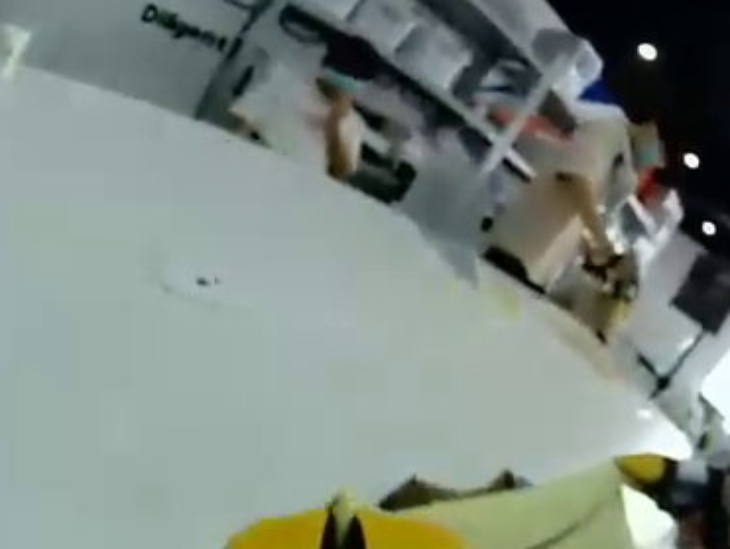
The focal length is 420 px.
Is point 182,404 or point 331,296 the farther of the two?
point 331,296

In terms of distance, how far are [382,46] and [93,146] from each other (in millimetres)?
1864

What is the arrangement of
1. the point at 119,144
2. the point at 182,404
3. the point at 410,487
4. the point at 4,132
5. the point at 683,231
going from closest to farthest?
the point at 182,404 → the point at 410,487 → the point at 4,132 → the point at 119,144 → the point at 683,231

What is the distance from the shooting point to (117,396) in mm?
182

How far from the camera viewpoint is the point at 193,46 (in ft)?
6.644

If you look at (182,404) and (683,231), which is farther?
(683,231)

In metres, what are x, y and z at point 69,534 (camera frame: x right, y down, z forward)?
(-0.115, 0.098, 0.110)

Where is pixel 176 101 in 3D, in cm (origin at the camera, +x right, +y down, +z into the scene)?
(-107.3, -105.1, 214.1)

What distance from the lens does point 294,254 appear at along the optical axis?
18.39 inches

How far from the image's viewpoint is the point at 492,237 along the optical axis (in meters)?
1.536

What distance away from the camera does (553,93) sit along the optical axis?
2332 millimetres

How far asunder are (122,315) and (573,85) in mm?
2948

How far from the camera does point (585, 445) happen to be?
1.709 ft

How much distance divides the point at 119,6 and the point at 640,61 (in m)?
3.902

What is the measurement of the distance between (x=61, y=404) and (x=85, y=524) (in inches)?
2.51

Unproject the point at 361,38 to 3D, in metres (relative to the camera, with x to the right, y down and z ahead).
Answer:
(0.000, -0.917, 1.441)

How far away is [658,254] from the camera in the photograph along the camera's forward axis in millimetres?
4275

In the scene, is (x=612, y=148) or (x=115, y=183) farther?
(x=612, y=148)

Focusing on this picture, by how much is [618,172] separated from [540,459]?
4.562ft

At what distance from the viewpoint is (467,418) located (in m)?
0.383

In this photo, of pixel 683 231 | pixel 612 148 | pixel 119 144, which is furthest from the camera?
pixel 683 231

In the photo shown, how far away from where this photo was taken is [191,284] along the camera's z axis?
1.000 ft

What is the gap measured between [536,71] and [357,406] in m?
2.722
